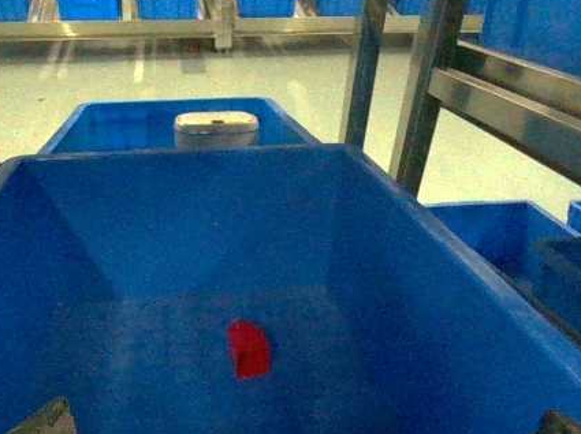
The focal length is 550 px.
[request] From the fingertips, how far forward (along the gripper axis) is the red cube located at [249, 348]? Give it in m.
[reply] 0.337 metres
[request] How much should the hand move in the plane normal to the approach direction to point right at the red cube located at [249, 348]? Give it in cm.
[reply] left 1.9 centimetres, down 22.5 centimetres
